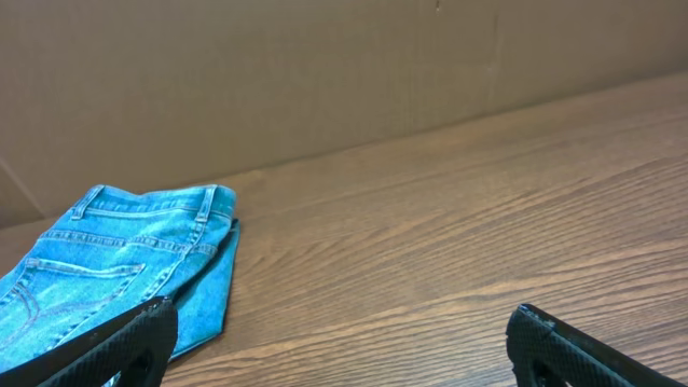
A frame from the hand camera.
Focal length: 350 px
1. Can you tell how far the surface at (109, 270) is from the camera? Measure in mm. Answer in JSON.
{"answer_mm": 366}
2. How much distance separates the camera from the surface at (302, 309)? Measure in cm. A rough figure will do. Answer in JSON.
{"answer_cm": 32}
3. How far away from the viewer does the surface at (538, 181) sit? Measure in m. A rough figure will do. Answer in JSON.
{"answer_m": 0.43}
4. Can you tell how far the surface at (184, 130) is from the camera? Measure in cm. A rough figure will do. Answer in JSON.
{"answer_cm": 57}
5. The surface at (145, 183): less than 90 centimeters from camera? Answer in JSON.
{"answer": true}
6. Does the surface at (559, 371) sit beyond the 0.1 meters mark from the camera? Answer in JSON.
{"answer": false}
